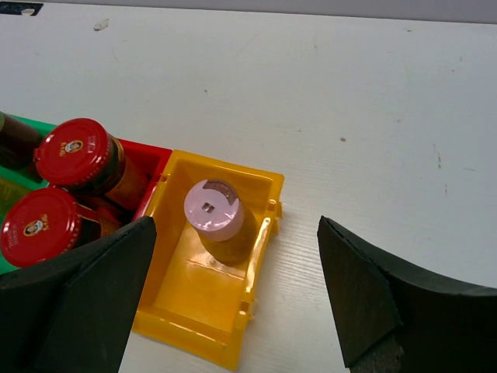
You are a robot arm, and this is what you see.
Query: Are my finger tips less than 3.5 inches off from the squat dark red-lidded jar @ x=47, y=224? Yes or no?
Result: no
